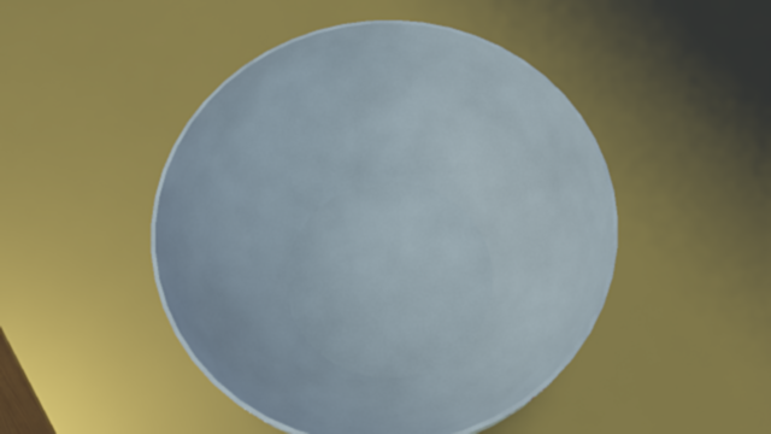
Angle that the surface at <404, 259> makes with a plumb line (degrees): 90°
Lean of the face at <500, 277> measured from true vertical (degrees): 51°
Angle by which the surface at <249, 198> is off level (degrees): 51°
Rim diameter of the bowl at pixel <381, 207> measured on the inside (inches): 6.7 inches
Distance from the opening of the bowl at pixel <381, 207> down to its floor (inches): 3.0 inches
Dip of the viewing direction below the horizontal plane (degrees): 66°
